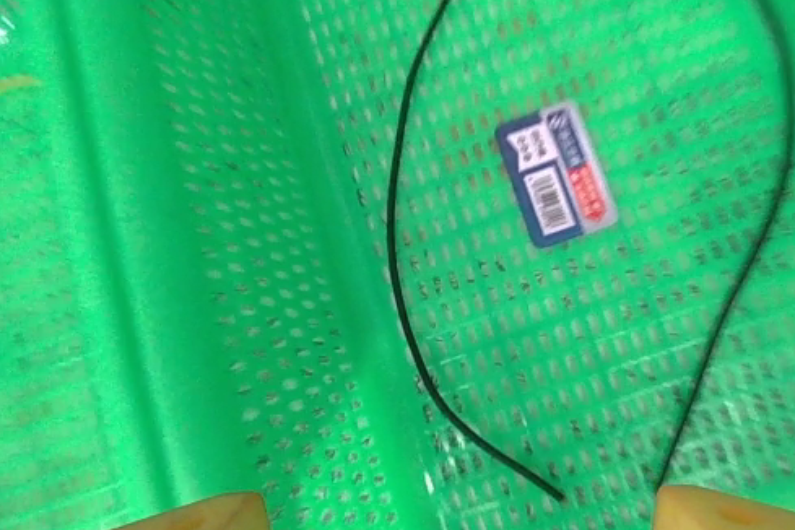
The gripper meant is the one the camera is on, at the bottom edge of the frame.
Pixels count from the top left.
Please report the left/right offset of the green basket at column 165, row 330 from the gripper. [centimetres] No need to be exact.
8 to the left

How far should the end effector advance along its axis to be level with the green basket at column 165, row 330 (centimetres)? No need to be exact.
8

